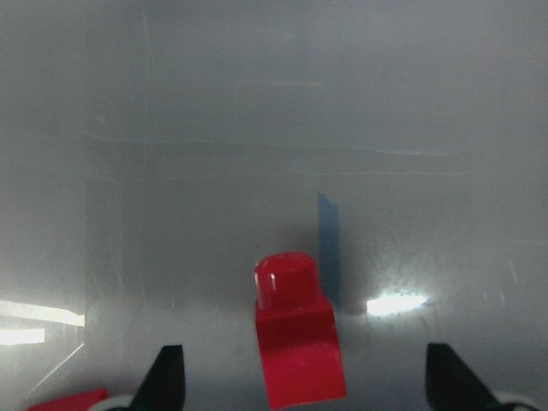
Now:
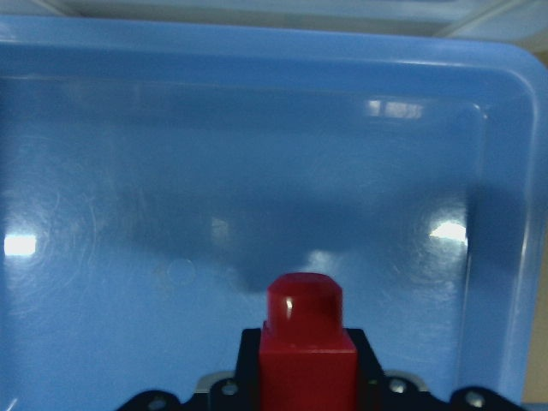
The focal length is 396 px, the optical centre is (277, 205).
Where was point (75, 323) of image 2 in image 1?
out of view
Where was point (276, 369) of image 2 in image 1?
moved
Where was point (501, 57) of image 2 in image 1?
out of view
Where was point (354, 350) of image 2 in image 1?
on the gripper
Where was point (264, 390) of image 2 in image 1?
moved
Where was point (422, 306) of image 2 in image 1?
out of view
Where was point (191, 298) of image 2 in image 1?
out of view
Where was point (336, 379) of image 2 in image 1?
moved
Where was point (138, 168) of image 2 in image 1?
out of view
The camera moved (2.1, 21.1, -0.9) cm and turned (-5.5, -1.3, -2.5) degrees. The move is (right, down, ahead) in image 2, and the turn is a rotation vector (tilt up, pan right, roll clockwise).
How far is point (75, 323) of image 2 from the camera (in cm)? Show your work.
In image 1: out of view, so can't triangulate
Estimated depth ≈ 23.5 cm
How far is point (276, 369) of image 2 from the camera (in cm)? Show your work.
In image 1: it moved, so can't triangulate
Estimated depth ≈ 12.9 cm
